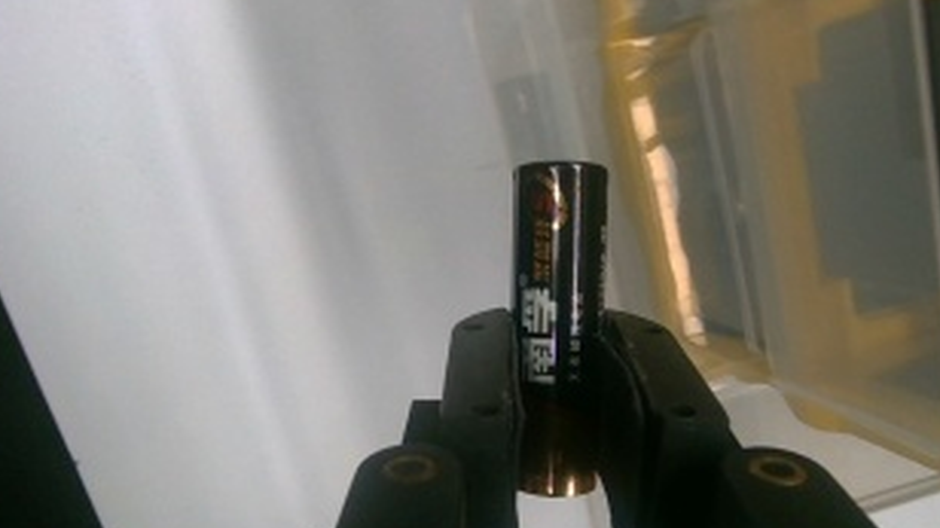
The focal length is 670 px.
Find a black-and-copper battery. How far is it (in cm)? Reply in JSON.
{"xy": [560, 190], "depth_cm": 9.7}
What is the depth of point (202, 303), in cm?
29.2
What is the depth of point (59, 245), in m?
0.277
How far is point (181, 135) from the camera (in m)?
0.278
